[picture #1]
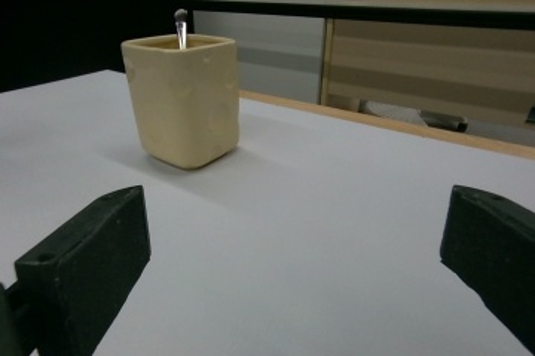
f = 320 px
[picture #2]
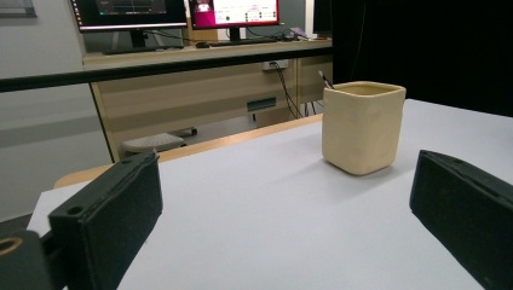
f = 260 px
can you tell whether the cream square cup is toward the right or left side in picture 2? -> Right.
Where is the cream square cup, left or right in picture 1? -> Left.
